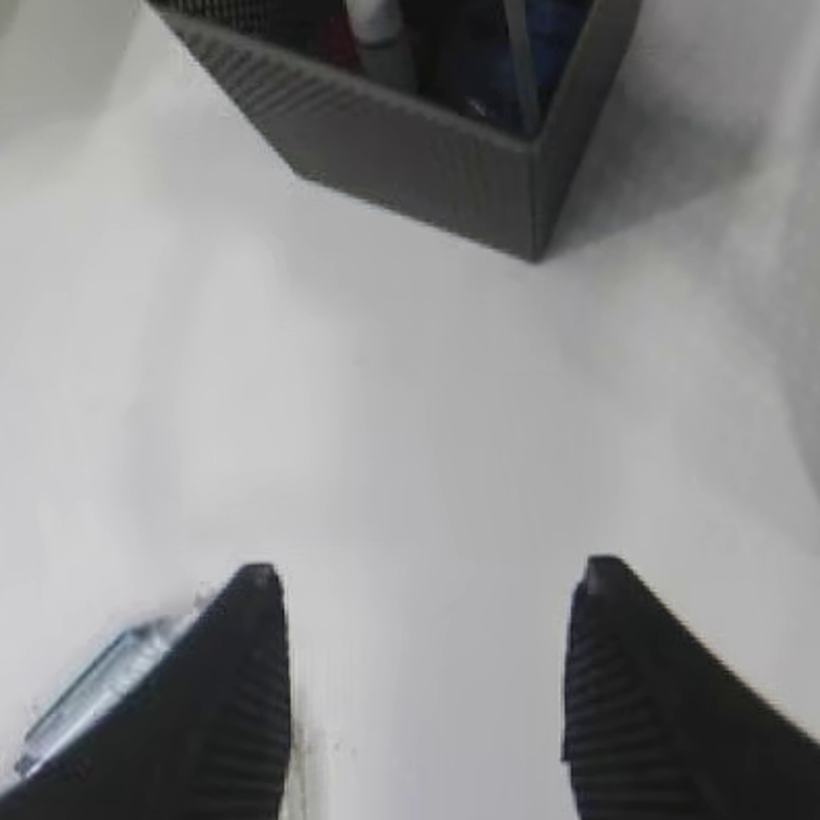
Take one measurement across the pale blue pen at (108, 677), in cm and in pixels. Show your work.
Physical size ≈ 5.4 cm
Edges: (13, 772), (169, 617)
Size in the image = √((169 - 13)² + (772 - 617)²) = 220 px
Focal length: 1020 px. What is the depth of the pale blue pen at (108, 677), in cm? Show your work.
Distance from the camera = focal length × physical size / size in the image = 1020 × 5.4 / 220 = 25.0 cm
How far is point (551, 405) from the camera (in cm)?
26.2
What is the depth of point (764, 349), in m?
0.26
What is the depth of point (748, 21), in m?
0.27
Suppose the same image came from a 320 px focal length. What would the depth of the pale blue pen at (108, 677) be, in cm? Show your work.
Distance from the camera = focal length × physical size / size in the image = 320 × 5.4 / 220 = 7.9 cm
